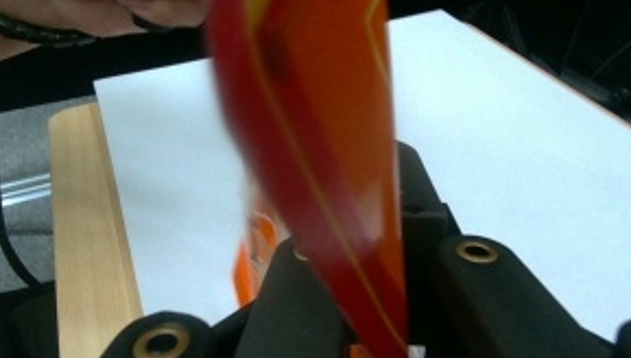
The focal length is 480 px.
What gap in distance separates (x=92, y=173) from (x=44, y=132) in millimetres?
1237

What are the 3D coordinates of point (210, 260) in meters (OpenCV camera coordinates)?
(-0.081, 0.063, 0.370)

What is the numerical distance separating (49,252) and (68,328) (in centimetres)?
94.6

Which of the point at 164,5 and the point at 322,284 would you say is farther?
the point at 164,5

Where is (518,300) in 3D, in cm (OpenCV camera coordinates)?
(2.7, 1.6, 6.3)

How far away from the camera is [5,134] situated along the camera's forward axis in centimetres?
151.2

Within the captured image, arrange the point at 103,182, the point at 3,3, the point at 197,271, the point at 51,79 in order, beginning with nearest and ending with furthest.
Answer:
the point at 3,3 < the point at 197,271 < the point at 103,182 < the point at 51,79

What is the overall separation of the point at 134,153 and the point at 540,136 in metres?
0.407

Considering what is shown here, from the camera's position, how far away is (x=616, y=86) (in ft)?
5.183

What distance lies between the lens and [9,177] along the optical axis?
1363mm

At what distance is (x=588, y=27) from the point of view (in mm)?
1409

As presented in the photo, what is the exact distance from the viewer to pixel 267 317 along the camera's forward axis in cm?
6.2

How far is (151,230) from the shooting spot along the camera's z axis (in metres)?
0.393

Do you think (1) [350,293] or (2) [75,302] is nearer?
(1) [350,293]

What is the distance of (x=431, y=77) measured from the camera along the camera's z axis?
56.4 centimetres

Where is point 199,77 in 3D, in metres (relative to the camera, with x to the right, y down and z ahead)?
(-0.138, -0.122, 0.563)

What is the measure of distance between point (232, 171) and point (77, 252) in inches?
5.75

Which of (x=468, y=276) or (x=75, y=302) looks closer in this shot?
(x=468, y=276)

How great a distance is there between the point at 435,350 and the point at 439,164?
387 mm

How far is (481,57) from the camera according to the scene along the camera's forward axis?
0.600m

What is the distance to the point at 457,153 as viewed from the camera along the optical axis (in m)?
0.462

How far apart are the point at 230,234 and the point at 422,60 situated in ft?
1.145

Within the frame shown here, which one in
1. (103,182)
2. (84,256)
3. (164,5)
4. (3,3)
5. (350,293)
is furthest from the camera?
(103,182)
